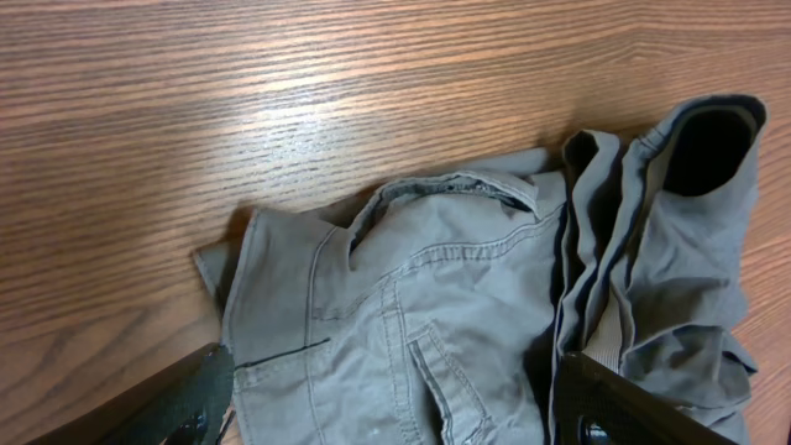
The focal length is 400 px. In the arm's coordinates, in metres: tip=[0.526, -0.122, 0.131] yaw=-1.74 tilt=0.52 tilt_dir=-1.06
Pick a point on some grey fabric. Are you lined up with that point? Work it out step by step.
Grey fabric: at (415, 294)
Where the gripper would land: (302, 263)
Offset right in the image ~ 0.063 m
Offset up in the image ~ -0.025 m
Image right, in the arm's axes = (cos(yaw), sin(yaw)) = (cos(-1.74), sin(-1.74)) = (-0.168, -0.986)
Image up, in the arm's axes = (-sin(yaw), cos(yaw)) = (0.986, -0.168)
Move = offset right * image right + offset up * image up = 0.063 * (-0.168, -0.986) + (-0.025) * (0.986, -0.168) = (-0.035, -0.058) m
Target = tip + move = (0.526, -0.122) + (-0.035, -0.058) = (0.491, -0.180) m
Distance to move = sqrt((-0.035)**2 + (-0.058)**2) = 0.068 m
Lined up (within 0.02 m)? 0.068 >= 0.02, so no
